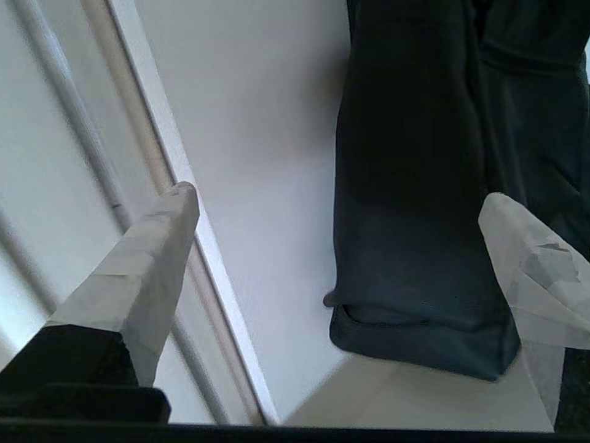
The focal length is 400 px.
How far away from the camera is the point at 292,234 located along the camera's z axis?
22.1 centimetres

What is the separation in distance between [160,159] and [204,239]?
43 millimetres

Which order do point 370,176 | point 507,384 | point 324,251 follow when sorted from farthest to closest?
point 507,384 > point 324,251 > point 370,176

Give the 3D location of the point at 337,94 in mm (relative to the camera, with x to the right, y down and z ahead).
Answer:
(23, -70, 217)

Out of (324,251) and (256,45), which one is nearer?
(256,45)

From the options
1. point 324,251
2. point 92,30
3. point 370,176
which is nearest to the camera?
point 92,30

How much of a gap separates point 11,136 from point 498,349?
22.2 cm

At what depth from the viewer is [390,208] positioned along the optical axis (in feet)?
0.588

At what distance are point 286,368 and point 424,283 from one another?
11.6 centimetres

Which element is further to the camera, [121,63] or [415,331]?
[415,331]

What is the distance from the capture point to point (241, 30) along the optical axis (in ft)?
0.555

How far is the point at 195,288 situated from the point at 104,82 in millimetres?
98

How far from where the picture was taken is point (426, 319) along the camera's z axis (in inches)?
7.42

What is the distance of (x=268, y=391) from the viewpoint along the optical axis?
0.805 ft

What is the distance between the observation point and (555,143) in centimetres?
31.1

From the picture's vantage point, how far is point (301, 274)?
0.235 meters

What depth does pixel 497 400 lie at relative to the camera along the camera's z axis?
1.044 ft

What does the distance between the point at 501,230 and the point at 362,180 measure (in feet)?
0.269

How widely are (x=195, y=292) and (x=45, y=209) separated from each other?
0.077m

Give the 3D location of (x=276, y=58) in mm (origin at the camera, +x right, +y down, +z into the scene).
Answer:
(-9, -76, 185)

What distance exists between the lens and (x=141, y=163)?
0.516 ft

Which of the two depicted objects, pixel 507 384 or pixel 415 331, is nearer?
pixel 415 331

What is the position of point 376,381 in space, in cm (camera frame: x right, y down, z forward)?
(7.0, 13.8, 33.8)
